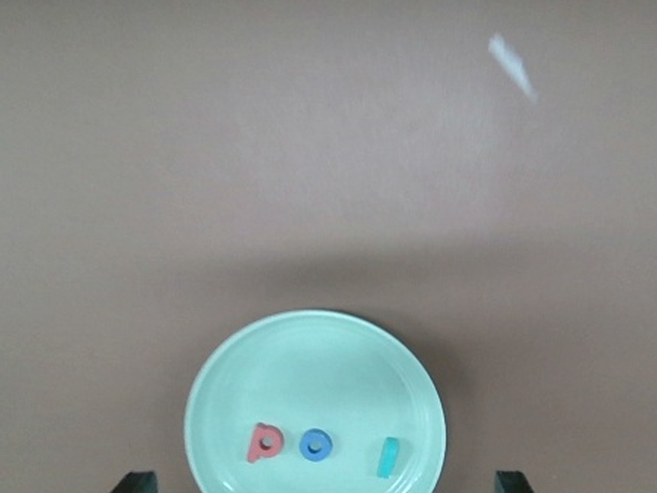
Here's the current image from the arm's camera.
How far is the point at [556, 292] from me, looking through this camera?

42.5 cm

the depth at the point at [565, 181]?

41.7 cm

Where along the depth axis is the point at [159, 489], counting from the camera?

47.3 cm

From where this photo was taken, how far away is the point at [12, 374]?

47.5 cm

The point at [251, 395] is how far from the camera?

45.0 cm

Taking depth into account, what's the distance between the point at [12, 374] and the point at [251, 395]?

20.0 cm

